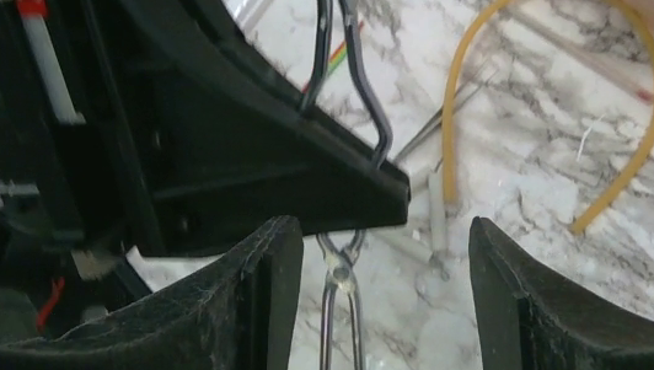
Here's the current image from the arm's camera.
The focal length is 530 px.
Say which is more distant from the camera: the point at x=261, y=95 or the point at x=593, y=226. Answer in a sentence.
Of the point at x=261, y=95 and the point at x=593, y=226, the more distant from the viewpoint is the point at x=593, y=226.
Using depth, how far is the point at x=638, y=36 from the point at x=593, y=226? Answer in a sentence.
The point at x=638, y=36 and the point at x=593, y=226 sit about 14.3cm from each other.
Can you measure the point at x=261, y=95 to the point at x=580, y=177? Answer in a sentence.
The real-world distance between the point at x=261, y=95 and the point at x=580, y=177 is approximately 26.2cm.
Along the viewing direction, how far away is the point at x=105, y=235? Use a full sentence.
The distance between the camera and the point at x=105, y=235 comes out to 17.2cm.
distance from the point at x=39, y=138 to the point at x=105, y=235? Answer in a sentence.
Between the point at x=39, y=138 and the point at x=105, y=235, the distance is 3.4cm.
Depth check: which is nearer the camera, the point at x=46, y=320 or the point at x=638, y=36? Answer in a sentence.
Of the point at x=46, y=320 and the point at x=638, y=36, the shallower in depth is the point at x=638, y=36.
